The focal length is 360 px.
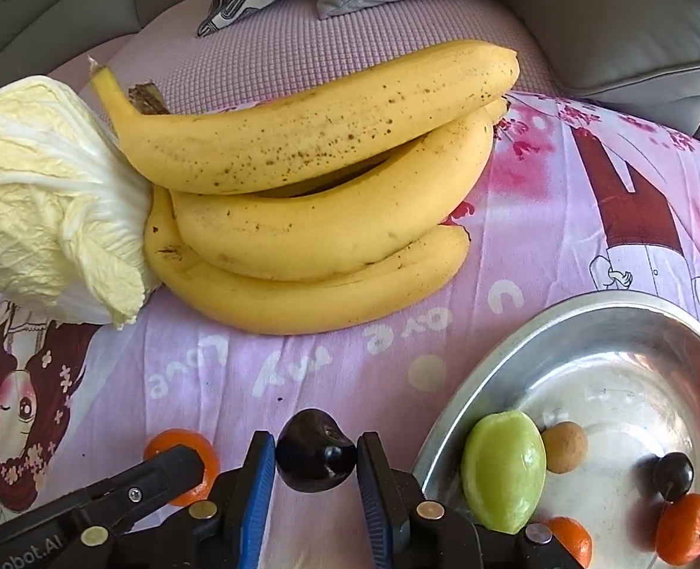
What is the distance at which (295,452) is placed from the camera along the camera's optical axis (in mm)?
105

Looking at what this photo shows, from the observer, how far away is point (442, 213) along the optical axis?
155 mm

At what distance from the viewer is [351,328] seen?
19.0cm

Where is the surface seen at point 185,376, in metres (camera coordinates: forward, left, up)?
(0.183, 0.092, -0.049)

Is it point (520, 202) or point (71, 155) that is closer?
point (71, 155)

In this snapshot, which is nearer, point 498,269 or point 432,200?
point 432,200

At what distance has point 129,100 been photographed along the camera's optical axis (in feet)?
0.418

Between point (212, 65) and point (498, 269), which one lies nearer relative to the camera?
point (498, 269)

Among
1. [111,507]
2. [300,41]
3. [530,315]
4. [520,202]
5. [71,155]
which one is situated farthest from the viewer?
[300,41]

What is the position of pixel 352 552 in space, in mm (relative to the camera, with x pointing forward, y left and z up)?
(136, -5, -124)

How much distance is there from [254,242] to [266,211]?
0.047ft

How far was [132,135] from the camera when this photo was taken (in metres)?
0.121

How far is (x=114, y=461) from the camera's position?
0.166 meters

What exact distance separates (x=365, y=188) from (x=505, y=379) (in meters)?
0.100

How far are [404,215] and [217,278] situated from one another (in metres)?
0.093

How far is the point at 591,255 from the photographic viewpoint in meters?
0.188

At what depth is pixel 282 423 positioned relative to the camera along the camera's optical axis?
0.169 m

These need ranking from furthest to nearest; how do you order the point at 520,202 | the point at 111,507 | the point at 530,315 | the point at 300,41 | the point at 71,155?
the point at 300,41 → the point at 520,202 → the point at 530,315 → the point at 71,155 → the point at 111,507

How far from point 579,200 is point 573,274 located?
60 mm

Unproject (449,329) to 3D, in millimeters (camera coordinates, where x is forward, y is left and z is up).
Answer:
(179, -51, -22)

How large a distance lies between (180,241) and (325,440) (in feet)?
0.391

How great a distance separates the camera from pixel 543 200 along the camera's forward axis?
0.682 feet

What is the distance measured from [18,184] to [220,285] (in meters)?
0.108
